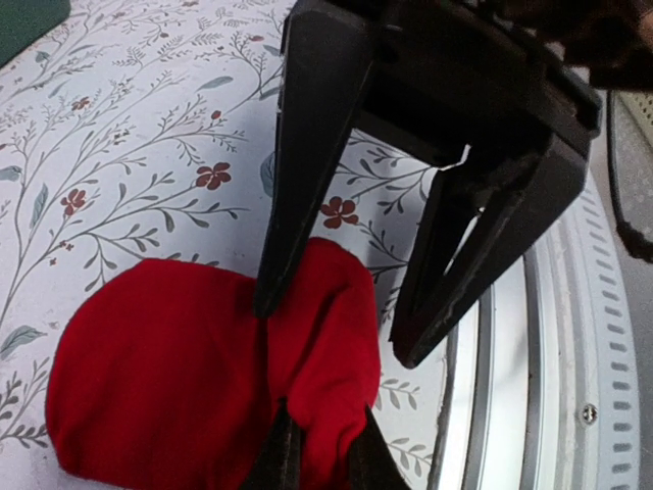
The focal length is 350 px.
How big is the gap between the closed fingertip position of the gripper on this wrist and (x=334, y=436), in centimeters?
2.3

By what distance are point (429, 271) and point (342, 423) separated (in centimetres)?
6.1

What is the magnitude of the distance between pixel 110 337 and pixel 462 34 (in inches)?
5.52

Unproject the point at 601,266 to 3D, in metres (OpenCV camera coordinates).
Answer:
(0.171, 0.016, 0.167)

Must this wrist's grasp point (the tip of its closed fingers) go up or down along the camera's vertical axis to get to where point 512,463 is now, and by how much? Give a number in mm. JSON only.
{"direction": "down", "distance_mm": 38}

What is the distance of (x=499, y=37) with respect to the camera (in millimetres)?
71

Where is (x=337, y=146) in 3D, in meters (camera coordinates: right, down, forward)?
(0.003, -0.021, 0.075)

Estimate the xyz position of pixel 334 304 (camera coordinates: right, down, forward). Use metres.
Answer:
(0.003, 0.018, 0.094)

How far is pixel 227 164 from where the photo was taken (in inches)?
6.50

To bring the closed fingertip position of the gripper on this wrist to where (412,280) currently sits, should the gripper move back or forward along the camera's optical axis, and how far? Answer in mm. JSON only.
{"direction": "forward", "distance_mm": 22}

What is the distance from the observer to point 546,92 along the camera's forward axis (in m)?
0.074

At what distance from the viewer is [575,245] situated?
6.78 inches

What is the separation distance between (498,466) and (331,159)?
0.425ft

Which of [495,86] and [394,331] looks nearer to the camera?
[495,86]

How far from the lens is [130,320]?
0.353 feet

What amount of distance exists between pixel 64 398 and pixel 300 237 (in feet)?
0.324

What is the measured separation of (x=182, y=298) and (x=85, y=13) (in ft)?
1.209

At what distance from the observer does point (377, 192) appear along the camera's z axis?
16.9cm

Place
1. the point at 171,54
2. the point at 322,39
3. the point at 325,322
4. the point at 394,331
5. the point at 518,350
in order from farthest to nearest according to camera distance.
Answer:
the point at 171,54
the point at 518,350
the point at 394,331
the point at 325,322
the point at 322,39

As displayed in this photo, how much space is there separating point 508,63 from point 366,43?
0.038m

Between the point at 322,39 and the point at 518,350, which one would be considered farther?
the point at 518,350

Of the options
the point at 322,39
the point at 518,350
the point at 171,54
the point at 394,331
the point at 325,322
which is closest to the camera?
the point at 322,39

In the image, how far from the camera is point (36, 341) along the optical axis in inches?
4.06

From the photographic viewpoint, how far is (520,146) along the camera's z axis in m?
0.085

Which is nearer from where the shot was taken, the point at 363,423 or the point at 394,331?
the point at 363,423

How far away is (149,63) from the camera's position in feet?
0.685

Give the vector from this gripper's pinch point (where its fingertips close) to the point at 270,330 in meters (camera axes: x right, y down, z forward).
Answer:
(-0.016, -0.026, 0.004)
